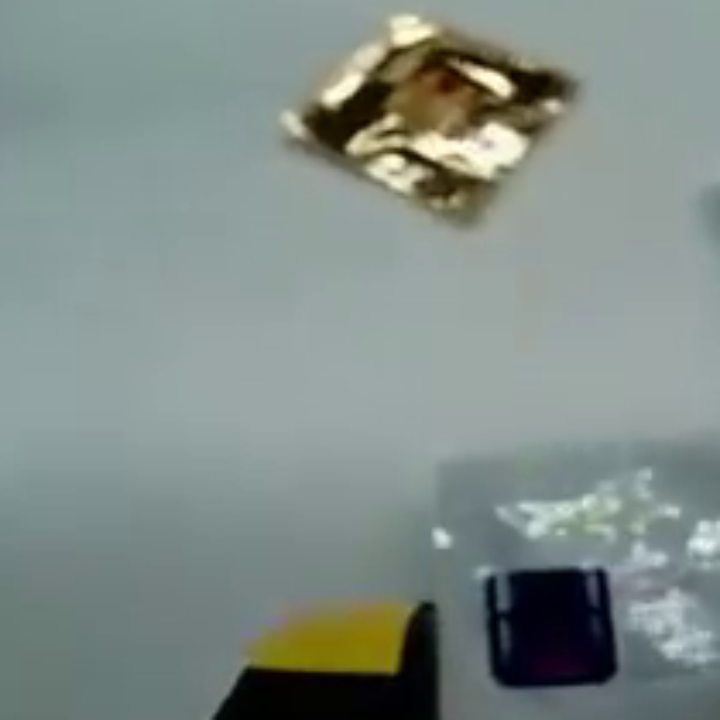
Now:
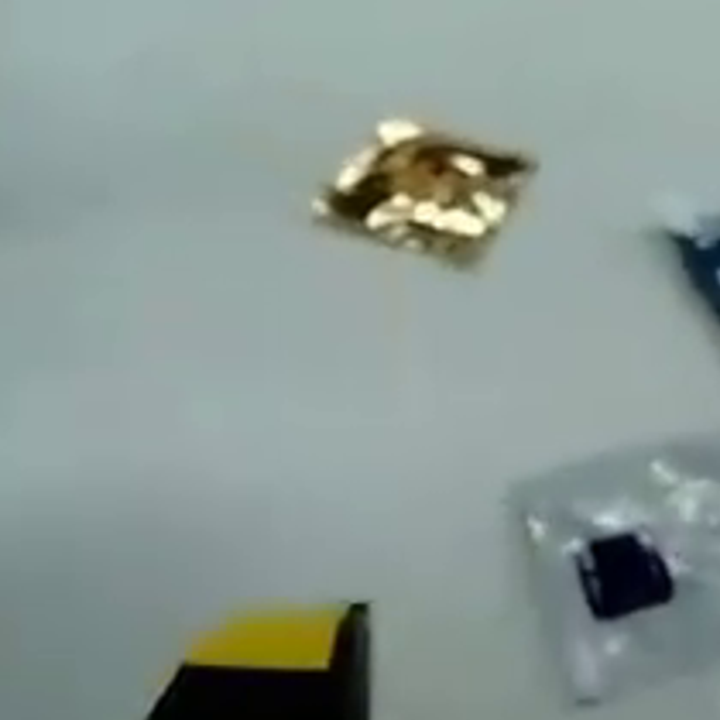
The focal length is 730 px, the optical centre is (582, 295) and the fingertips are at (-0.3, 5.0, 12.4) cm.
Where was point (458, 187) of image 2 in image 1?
[472, 110]
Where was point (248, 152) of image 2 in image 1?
[246, 61]
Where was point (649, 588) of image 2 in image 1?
[592, 655]
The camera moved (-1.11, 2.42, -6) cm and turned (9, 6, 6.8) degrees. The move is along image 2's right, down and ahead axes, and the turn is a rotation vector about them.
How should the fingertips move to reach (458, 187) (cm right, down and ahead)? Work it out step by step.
Match in image 1: (472, 110)
Lens distortion: small
Without the rotation = (472, 110) rotated by (-9, -6, -6.8) degrees = (382, 244)
Shift in x = 382 - 458 = -76 px
Pixels from centre = 382 - 582 = -200 px
Depth = (focal length * move right - pixels from centre * move ahead) / shift = (730 * (-1.11) - (-200) * (-6)) / (-76) = (-810.3 - 1200) / (-76) = -2010.3 / (-76) = 26.5 cm
Right of the camera = (x - centre x) * depth / focal length = (458 - 582) * 26.5 / 730 = -4.5 cm
Down from the camera = (y - centre y) * depth / focal length = (187 - 295) * 26.5 / 730 = -3.9 cm
From the fingertips = (right, down, depth) - fingertips = (-4.5, -3.9, 26.5) - (-0.3, 5.0, 12.4) = (-4.2, -8.9, 14.1) cm
Between the fingers? no
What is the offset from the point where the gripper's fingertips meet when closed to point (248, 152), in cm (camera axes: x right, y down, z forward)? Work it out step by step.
Match in image 1: (246, 61)
Lens distortion: too large to triangulate
Depth ≈ 26.4 cm
Right of the camera ≈ -13.3 cm
Down from the camera ≈ -5.7 cm
From the fingertips = (right, down, depth) - fingertips = (-13.3, -5.7, 26.4) - (-0.3, 5.0, 12.4) = (-13.0, -10.7, 14.0) cm
Between the fingers? no
